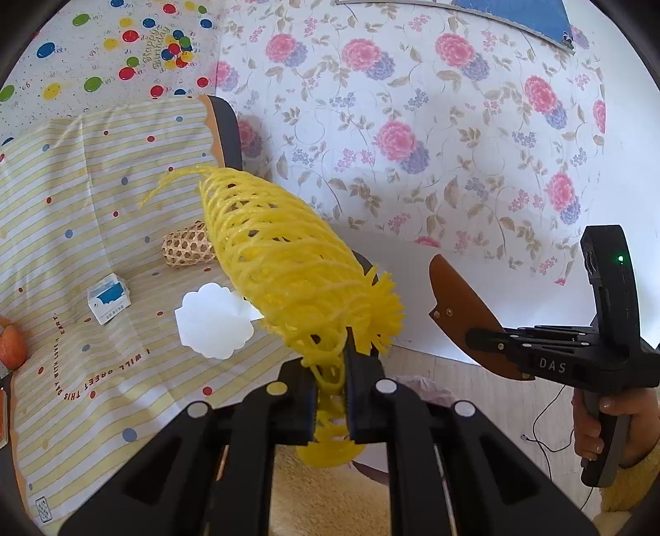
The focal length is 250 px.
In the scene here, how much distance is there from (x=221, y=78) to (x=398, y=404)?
39.30 inches

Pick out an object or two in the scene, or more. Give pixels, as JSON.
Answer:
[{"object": "yellow foam fruit net", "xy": [285, 264]}]

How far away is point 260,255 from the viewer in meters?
0.092

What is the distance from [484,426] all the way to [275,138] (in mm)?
817

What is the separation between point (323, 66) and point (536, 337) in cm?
76.7

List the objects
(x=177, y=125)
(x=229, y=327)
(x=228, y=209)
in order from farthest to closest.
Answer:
1. (x=177, y=125)
2. (x=229, y=327)
3. (x=228, y=209)

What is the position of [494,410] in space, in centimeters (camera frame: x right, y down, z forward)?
(56.2, 44.9, 64.4)

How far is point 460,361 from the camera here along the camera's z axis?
2.748 ft

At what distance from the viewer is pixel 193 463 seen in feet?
0.142

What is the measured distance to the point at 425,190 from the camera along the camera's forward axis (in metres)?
0.616

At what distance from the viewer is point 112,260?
32.7 centimetres

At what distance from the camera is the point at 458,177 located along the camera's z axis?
0.565 metres

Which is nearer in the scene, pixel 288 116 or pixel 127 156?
pixel 127 156

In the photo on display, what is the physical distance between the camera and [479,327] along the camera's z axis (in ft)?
0.634

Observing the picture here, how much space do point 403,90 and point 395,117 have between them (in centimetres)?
8.3

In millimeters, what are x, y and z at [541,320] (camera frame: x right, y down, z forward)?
(725, 142, 634)

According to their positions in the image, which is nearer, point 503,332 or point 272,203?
point 272,203

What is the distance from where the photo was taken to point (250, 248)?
93 mm
